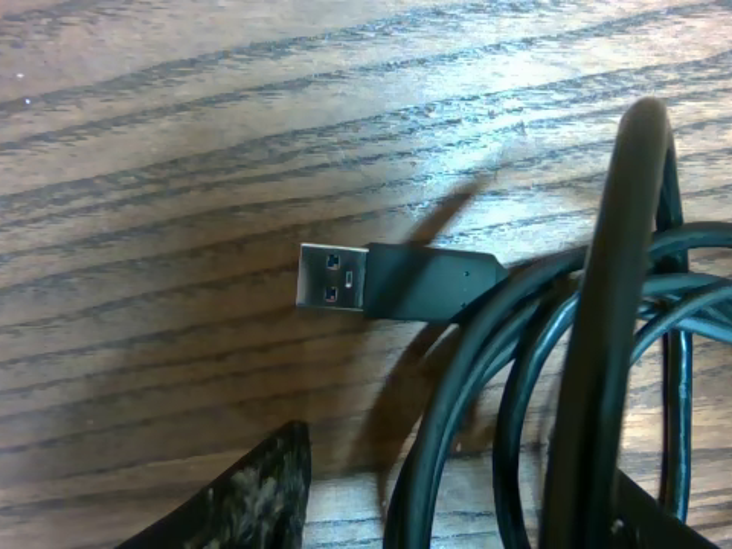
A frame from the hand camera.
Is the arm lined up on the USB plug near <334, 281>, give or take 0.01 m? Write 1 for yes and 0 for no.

0

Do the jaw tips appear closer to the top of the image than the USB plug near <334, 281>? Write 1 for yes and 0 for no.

0

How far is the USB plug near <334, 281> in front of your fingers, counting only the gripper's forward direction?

16 mm

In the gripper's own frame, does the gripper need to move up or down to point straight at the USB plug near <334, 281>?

up

